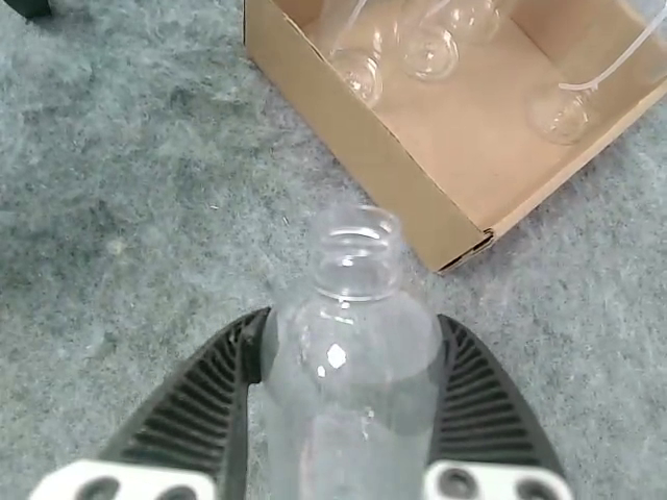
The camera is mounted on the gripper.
Work out how far point column 584, row 268 is from the camera's viewpoint.
approx. 247 mm
How far off is the cardboard box at column 364, row 155 from point column 294, row 177?
approx. 39 mm
Depth comparison between point column 588, row 192 and the cardboard box at column 364, row 155: which is farther?
point column 588, row 192
Could you tell me how far apart point column 417, row 171 and point column 451, row 333 really are?
approx. 81 mm
Which is farther from the spot the photo was taken from, point column 417, row 171 or point column 264, row 222?
point column 264, row 222
